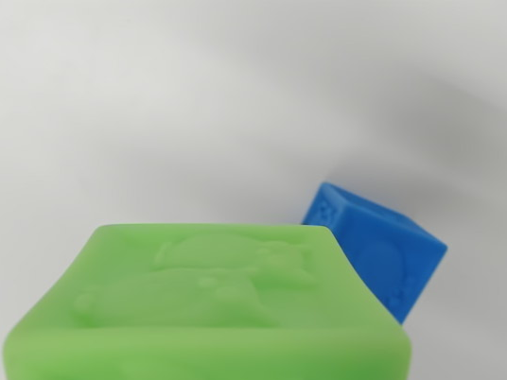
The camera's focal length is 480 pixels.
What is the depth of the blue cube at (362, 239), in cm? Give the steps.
Actual size: about 7.1 cm
Endpoints: (312, 203), (425, 285)
Size in the image = sqrt((425 - 312)^2 + (285 - 203)^2) = 140 px
Depth = focal length * actual size / size in the image = 480 * 7.1 / 140 = 24.3 cm
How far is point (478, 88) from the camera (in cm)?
25.4
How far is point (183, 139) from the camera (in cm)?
26.2
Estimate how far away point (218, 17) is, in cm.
24.5
